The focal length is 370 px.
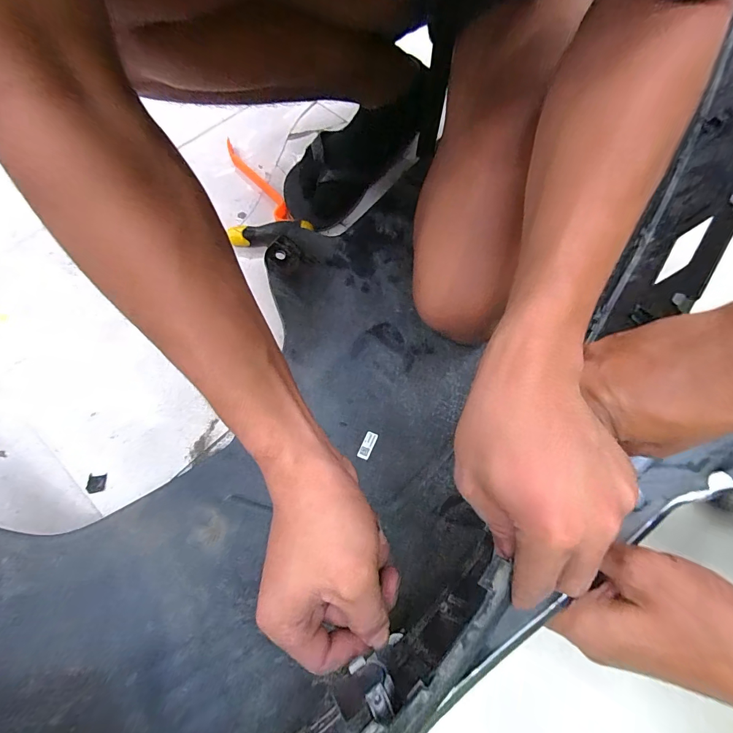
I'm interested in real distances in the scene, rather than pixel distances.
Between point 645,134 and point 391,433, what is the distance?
0.31 metres

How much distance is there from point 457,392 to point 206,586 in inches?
12.31

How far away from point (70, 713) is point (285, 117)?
78.8 cm

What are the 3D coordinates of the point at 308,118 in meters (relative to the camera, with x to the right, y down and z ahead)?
(-0.092, -0.403, 0.621)

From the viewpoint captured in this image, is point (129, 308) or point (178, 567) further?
point (178, 567)

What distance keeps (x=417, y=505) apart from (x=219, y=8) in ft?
1.42

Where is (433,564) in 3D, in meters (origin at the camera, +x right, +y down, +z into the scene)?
(0.054, 0.156, 0.286)

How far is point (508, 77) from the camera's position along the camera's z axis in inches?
12.72

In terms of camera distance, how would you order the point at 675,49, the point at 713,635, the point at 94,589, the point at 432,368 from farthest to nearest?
the point at 432,368 → the point at 94,589 → the point at 675,49 → the point at 713,635

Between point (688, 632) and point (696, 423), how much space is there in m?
0.11

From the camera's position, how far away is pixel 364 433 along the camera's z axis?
405mm

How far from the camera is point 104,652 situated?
0.29 m

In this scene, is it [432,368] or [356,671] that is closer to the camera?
[356,671]

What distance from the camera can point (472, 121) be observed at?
34.2 centimetres

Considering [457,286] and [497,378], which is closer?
[497,378]

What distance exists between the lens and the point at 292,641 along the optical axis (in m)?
0.21

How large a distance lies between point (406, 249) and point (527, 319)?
322 mm

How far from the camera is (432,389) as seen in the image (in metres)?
0.43

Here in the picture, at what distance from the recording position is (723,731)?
314 mm

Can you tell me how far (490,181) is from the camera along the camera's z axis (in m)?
0.34

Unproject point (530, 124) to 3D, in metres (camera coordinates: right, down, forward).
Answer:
(0.140, -0.204, 0.317)

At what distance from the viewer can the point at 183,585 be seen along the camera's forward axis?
33.2 centimetres

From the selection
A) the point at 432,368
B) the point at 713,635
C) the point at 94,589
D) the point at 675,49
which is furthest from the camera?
the point at 432,368
